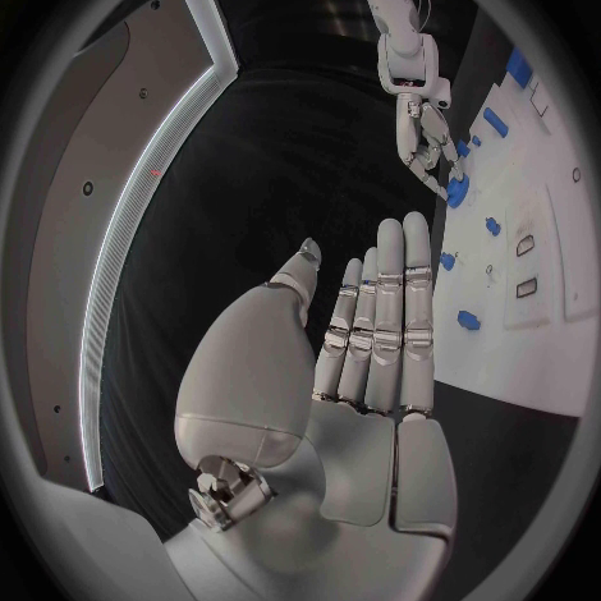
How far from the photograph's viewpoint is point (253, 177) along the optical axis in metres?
0.709

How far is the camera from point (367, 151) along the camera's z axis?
606mm

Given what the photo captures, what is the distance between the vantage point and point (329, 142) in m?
0.648

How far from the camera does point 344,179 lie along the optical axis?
61.9 cm

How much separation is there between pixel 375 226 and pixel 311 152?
1.263 feet

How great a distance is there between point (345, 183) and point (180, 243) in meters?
0.801

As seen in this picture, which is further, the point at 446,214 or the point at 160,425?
the point at 160,425

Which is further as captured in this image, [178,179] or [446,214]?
[178,179]

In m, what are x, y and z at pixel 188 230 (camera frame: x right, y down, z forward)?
(-0.559, -0.278, 0.745)

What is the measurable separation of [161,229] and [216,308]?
603mm

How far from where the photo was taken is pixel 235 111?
0.822m

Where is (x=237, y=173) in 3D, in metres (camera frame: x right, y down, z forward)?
(-0.307, -0.493, 0.733)

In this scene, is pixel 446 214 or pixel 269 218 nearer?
pixel 446 214

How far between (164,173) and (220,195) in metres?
0.679

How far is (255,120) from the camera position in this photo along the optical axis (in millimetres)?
766

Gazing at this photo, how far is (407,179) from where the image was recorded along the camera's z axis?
0.579 meters

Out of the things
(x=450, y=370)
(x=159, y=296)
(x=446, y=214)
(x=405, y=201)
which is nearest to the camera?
(x=450, y=370)

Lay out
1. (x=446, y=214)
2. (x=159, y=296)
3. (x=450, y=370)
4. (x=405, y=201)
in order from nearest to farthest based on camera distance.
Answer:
(x=450, y=370) → (x=446, y=214) → (x=405, y=201) → (x=159, y=296)

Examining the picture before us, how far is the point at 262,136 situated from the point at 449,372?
1.012m

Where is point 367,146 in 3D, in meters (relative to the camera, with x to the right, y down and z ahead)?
(0.287, -0.530, 0.607)

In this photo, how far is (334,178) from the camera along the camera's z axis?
62.8 centimetres

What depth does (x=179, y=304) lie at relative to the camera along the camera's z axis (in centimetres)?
69.1

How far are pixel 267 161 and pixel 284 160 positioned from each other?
82mm
